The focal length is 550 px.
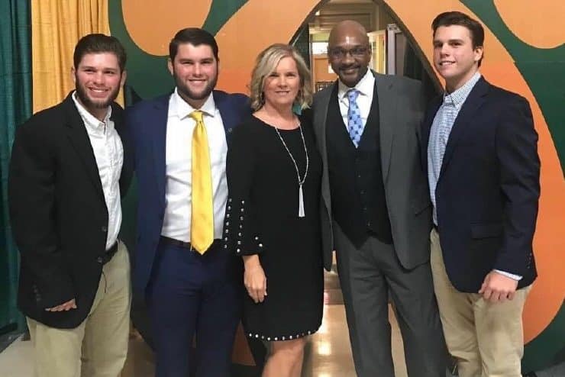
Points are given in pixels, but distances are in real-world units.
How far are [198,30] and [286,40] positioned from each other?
2.17 feet

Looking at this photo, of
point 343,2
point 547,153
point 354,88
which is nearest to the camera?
point 354,88

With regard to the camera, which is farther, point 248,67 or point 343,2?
point 343,2

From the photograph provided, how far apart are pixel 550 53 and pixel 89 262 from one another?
203 centimetres

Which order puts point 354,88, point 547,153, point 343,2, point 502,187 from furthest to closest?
point 343,2, point 547,153, point 354,88, point 502,187

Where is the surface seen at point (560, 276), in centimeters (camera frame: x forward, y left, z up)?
(246, -124, -39)

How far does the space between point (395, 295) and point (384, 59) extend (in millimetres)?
2291

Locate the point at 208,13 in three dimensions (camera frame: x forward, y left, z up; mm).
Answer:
(2406, 323, 768)

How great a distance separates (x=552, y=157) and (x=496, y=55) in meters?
0.51

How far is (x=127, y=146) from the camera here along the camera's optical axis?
71.2 inches

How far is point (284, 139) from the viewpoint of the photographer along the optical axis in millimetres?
1789

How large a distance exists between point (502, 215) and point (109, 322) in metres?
1.29

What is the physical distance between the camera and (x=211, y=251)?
183 cm

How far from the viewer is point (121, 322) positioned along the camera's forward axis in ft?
5.99

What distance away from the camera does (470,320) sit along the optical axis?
1836 millimetres

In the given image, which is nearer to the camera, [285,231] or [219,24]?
[285,231]

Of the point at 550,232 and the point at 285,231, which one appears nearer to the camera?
the point at 285,231

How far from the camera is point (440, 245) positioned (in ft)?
5.89

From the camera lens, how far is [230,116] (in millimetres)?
1892

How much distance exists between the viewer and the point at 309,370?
104 inches

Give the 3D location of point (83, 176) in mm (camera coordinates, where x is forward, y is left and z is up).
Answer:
(1610, 583, 35)

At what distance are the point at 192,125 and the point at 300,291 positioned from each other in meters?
0.66

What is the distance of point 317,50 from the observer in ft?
16.5
